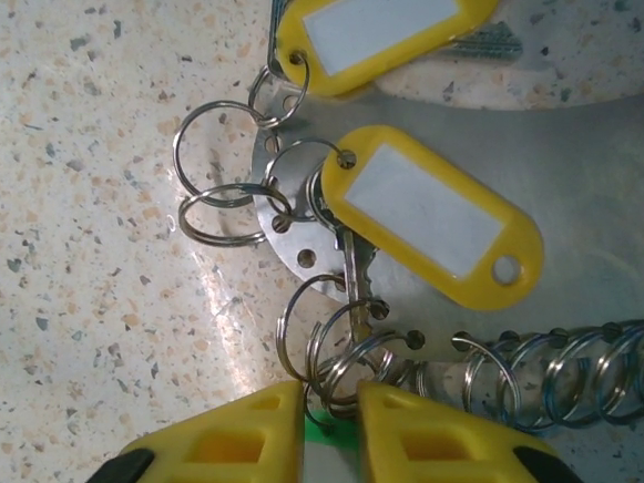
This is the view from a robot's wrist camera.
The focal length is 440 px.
So is the green tag seen at 328,442 further from the camera than 7.9 centimeters, would you say?
[A] Yes [B] No
-> [A]
Taking depth into account, what's the distance between the surface at 78,471 and the surface at 40,113?
[A] 5 centimeters [B] 9 centimeters
-> [B]
What is the distance between the camera and the surface at 40,113?
[A] 11 centimeters [B] 6 centimeters
-> [A]
Depth reading at the surface at 286,69?
[A] 5 centimeters [B] 9 centimeters
-> [B]
How far does the surface at 253,452 lie from the point of view of this shot?
[A] 7 centimeters [B] 12 centimeters
-> [A]
Assess if the surface at 78,471 is at a larger distance from the camera than the surface at 641,374.
[A] Yes [B] No
-> [A]
Depth of the surface at 27,389 from the viewer?
[A] 5 centimeters [B] 11 centimeters
-> [B]
How far does the camera sit from the surface at 31,22?
[A] 6 centimeters [B] 10 centimeters [C] 17 centimeters
-> [B]
